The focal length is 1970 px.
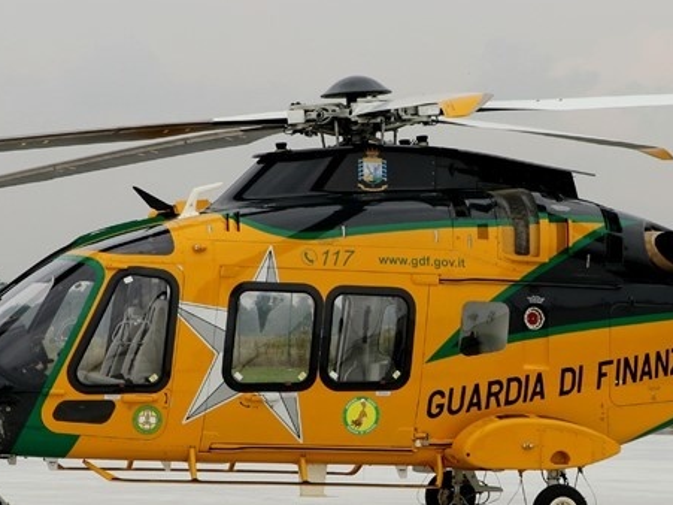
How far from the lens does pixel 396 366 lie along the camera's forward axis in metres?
16.4

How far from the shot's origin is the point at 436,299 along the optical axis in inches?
650

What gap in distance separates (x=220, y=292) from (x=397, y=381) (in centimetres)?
168

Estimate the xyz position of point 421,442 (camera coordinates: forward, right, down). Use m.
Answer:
(16.53, 0.72, 1.60)

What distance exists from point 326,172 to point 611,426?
334 cm

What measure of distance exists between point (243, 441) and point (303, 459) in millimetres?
537

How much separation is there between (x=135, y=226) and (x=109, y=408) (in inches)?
63.1

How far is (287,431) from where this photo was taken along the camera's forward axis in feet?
52.8

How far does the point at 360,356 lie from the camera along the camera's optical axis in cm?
1632

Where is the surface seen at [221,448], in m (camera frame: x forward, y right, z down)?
(16.02, -0.93, 1.59)

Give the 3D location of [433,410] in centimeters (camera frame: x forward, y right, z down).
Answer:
(1651, 82, 132)

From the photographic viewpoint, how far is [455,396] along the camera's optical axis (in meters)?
16.6

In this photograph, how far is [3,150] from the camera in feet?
49.6

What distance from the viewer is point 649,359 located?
17163 millimetres

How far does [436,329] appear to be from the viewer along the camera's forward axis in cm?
1650

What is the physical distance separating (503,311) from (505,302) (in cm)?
8

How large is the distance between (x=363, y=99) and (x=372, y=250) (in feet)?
4.25

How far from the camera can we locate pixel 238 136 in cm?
1663
